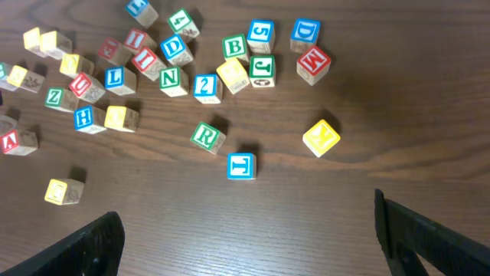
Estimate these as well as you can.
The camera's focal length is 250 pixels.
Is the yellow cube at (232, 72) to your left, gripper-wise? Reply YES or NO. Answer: YES
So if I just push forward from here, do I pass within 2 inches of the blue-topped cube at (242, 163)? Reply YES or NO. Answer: NO
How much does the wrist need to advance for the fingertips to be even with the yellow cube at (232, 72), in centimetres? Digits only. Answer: 25.1
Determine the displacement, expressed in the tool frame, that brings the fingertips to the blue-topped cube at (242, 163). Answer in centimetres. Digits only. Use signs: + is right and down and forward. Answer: (-0.2, 7.9, 18.1)
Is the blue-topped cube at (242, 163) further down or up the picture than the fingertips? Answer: up
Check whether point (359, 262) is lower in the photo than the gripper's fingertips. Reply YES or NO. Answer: YES
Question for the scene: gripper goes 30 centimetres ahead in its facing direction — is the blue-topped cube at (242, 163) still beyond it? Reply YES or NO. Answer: NO
